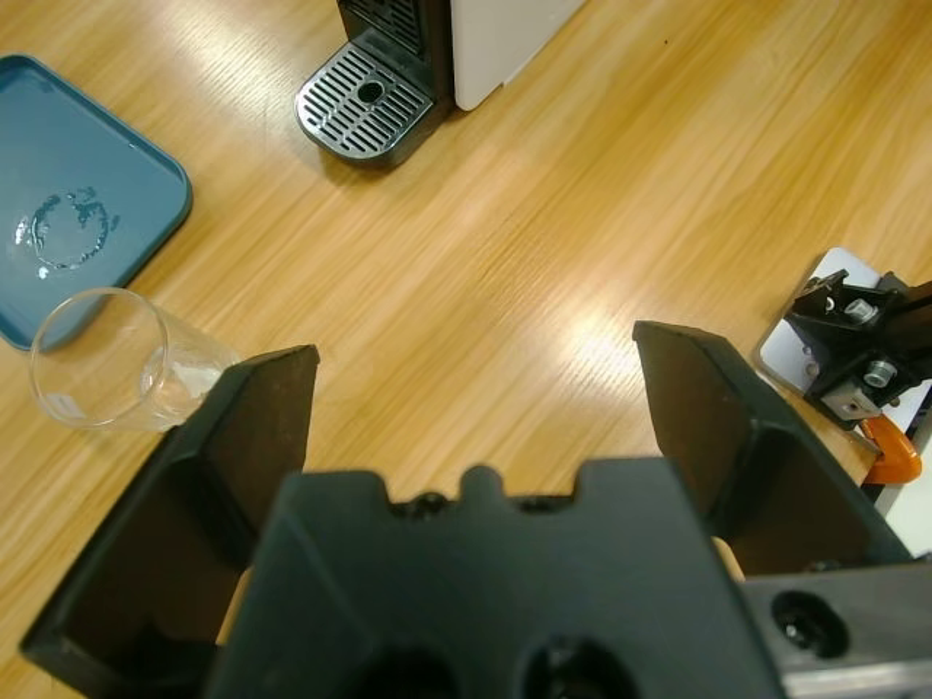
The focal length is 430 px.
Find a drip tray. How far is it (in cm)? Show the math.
Location: (357, 108)
Endpoints: (328, 149), (388, 68)
Apparent size = √((388 - 328)² + (149 - 68)²) = 101 px
True size ≈ 7.5 cm
Depth = focal length × true size / apparent size = 430 × 7.5 / 101 = 31.9 cm
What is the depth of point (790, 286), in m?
0.313
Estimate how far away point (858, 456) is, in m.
0.288
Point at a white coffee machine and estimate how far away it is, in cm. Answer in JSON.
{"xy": [418, 58], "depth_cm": 28.1}
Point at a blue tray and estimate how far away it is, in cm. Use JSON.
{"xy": [92, 197], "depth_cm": 31.5}
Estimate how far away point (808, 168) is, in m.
0.331
